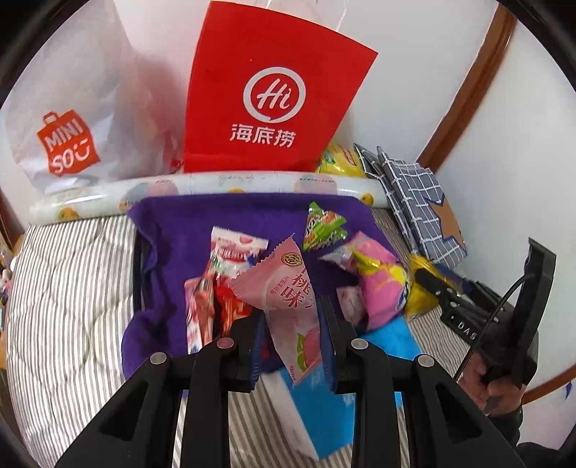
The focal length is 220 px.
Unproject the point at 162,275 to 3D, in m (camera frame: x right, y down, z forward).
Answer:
(-0.141, 0.033, 0.208)

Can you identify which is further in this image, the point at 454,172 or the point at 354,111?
the point at 454,172

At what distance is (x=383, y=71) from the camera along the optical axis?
1.136 feet

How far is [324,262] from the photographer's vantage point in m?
0.293

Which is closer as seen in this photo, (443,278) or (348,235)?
(443,278)

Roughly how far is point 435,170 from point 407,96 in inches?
11.45

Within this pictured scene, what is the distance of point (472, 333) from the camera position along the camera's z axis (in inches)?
5.03

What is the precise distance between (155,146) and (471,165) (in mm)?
777

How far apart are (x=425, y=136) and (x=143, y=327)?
790 mm

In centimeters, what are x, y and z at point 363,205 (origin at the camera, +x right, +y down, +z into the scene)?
(12.1, -6.8, 36.4)

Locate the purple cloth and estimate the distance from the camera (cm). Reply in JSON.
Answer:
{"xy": [173, 230], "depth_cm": 24.5}

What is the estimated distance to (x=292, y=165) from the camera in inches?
13.85

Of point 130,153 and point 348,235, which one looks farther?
point 348,235

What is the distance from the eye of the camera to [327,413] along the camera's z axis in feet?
0.435

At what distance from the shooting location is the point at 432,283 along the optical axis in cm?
19.4

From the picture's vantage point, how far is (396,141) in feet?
1.756

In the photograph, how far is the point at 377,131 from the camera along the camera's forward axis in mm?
492

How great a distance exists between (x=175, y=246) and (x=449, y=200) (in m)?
0.737
